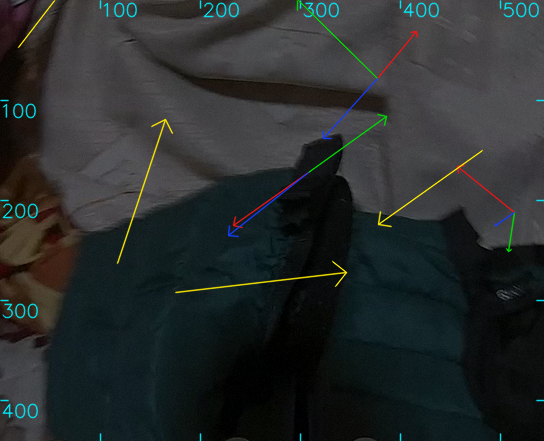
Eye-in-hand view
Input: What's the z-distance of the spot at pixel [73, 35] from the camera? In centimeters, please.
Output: Approx. 40.4cm.
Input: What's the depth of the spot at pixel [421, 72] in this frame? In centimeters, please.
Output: Approx. 31.7cm.
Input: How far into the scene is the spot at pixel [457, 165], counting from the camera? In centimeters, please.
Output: Approx. 32.1cm.
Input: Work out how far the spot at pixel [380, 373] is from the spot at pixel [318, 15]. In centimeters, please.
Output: Approx. 34.3cm.
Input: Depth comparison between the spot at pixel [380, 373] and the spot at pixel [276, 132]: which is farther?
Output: The spot at pixel [276, 132].
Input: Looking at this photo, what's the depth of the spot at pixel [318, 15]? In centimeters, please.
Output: Approx. 35.1cm.
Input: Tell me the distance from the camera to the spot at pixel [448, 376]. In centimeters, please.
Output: Approx. 26.5cm.
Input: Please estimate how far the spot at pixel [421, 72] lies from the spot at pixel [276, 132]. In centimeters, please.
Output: Approx. 15.4cm.
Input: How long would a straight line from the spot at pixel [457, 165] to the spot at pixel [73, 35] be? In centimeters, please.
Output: Approx. 47.7cm.
